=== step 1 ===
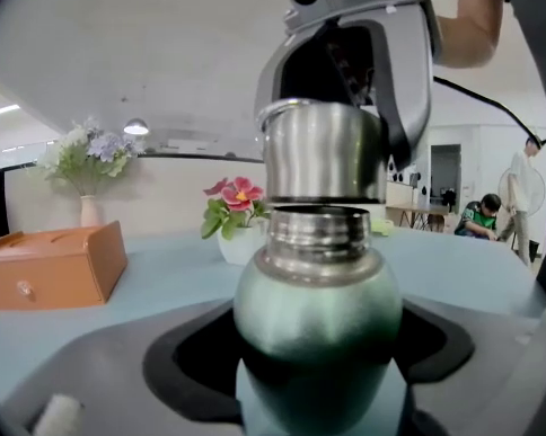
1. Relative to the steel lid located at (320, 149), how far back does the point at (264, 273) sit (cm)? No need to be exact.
3
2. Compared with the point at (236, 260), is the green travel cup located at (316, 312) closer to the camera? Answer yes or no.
yes
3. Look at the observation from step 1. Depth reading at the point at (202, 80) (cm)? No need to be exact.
296
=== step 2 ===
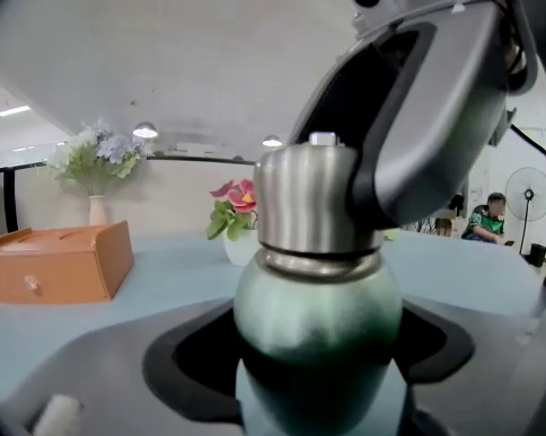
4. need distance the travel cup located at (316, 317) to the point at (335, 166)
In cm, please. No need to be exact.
6
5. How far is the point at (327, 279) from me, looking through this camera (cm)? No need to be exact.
6
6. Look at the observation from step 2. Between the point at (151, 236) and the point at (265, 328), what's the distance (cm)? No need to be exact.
59
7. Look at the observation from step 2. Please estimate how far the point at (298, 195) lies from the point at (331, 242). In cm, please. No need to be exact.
2
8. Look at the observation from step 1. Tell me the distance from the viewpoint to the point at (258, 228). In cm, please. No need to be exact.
28
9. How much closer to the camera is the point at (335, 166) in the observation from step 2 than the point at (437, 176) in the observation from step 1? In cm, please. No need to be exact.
277
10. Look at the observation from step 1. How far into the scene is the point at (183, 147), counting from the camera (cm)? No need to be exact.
542
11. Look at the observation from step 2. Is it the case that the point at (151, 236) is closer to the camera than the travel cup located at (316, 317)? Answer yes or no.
no
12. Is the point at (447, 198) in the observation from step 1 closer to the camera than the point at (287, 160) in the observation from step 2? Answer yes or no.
no
